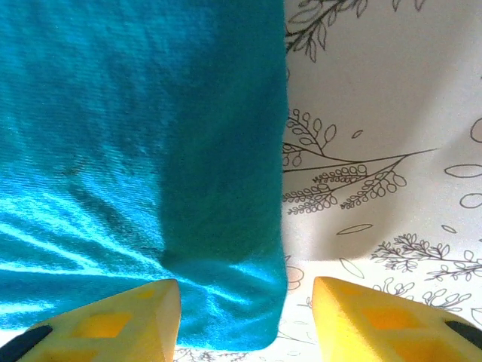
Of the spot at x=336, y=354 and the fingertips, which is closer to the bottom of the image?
the spot at x=336, y=354
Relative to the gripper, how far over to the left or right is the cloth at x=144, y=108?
2.0 cm left
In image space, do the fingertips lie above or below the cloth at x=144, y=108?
below
